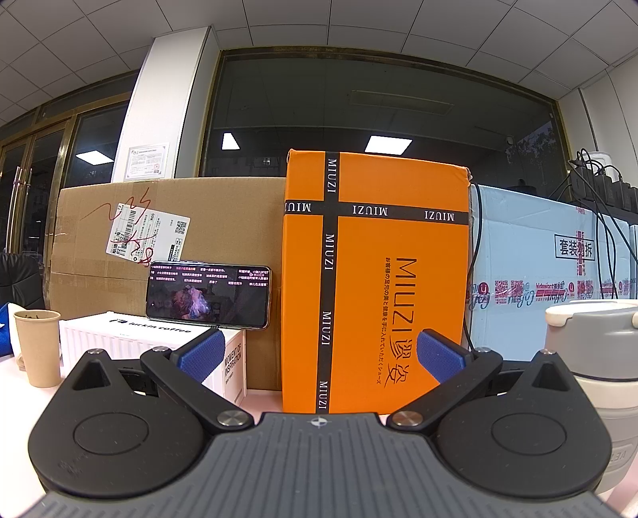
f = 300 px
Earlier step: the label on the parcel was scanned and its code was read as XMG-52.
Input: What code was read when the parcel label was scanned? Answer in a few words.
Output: XMG-52
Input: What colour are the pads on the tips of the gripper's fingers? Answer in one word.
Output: Blue
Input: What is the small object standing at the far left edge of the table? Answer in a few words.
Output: a paper cup
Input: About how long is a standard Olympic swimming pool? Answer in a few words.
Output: 50 metres
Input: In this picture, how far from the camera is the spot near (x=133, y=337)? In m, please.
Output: 0.251 m
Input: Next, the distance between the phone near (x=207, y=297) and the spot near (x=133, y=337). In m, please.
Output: 0.111 m
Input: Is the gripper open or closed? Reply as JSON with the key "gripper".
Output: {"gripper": "open"}
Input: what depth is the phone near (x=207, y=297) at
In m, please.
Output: 0.344 m
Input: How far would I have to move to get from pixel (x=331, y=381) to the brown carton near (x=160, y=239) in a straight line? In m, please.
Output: 0.287 m
